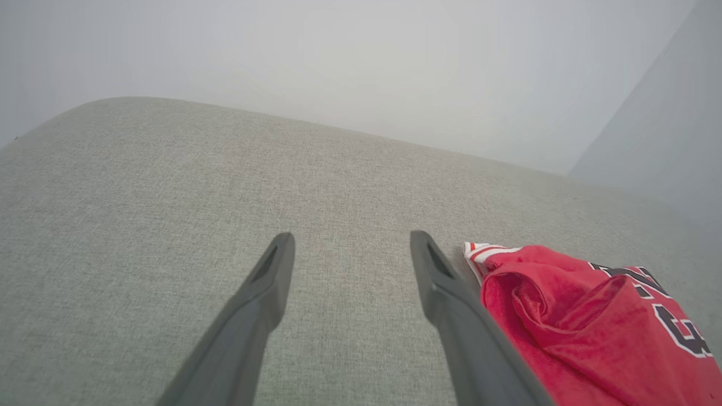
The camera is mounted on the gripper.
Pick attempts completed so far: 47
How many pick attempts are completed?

47 pick attempts

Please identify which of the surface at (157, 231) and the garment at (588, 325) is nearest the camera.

The garment at (588, 325)

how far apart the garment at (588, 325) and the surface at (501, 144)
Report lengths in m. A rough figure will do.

0.60 m

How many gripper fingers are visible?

Two fingers

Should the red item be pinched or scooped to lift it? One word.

Pinched

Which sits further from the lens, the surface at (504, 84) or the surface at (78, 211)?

The surface at (504, 84)

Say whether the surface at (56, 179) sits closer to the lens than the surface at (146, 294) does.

No

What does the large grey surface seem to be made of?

It seems to be covered in woven fabric.

